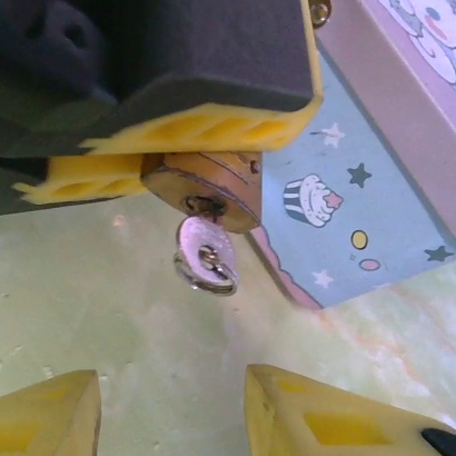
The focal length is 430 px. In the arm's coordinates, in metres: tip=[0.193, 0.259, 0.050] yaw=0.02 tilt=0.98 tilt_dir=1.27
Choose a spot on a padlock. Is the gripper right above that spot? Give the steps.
Padlock: pixel (211, 179)
Spot straight below the gripper: (114, 403)
Gap right in the image ≈ -0.002 m
Gap up in the image ≈ 0.037 m
Image right, in the arm's axes = (cos(yaw), sin(yaw)) = (cos(0.02), sin(0.02)) = (1.000, 0.020)
Image up, in the arm's axes = (-sin(yaw), cos(yaw)) = (-0.020, 1.000)
Move = gap right × image right + gap up × image up = -0.002 × (1.000, 0.020) + 0.037 × (-0.020, 1.000) = (-0.003, 0.037) m
Target = tip + move = (0.193, 0.259) + (-0.003, 0.037) = (0.190, 0.296) m
Distance to move = √((-0.003)² + 0.037²) = 0.037 m
Lined up (within 0.02 m)? 0.037 ≥ 0.02, so no
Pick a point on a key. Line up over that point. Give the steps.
Key: pixel (204, 251)
Spot straight below the gripper: (114, 403)
Gap right in the image ≈ 0.000 m
Gap up in the image ≈ 0.025 m
Image right, in the arm's axes = (cos(yaw), sin(yaw)) = (cos(0.02), sin(0.02)) = (1.000, 0.020)
Image up, in the arm's axes = (-sin(yaw), cos(yaw)) = (-0.020, 1.000)
Move = gap right × image right + gap up × image up = 0.000 × (1.000, 0.020) + 0.025 × (-0.020, 1.000) = (-0.001, 0.025) m
Target = tip + move = (0.193, 0.259) + (-0.001, 0.025) = (0.192, 0.284) m
Distance to move = √((-0.001)² + 0.025²) = 0.025 m
Already lined up (within 0.02 m)? 0.025 ≥ 0.02, so no
